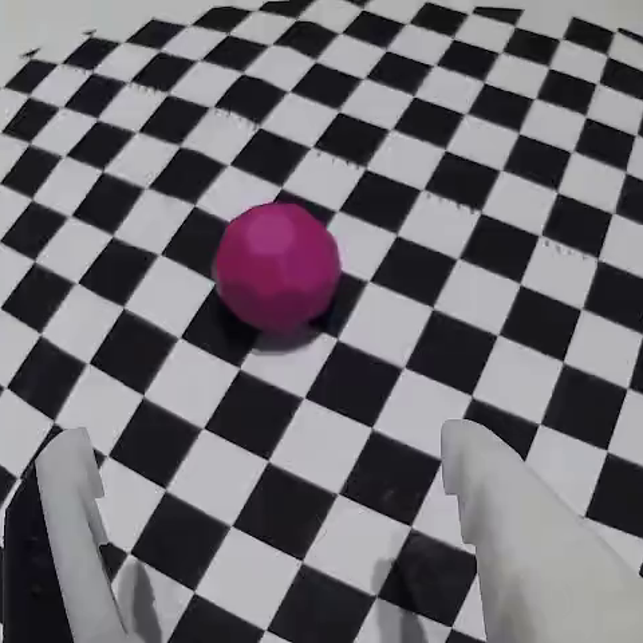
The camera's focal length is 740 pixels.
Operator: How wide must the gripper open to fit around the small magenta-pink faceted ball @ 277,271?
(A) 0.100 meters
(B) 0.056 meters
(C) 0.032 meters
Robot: C
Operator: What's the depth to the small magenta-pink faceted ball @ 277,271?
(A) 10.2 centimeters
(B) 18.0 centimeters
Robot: B
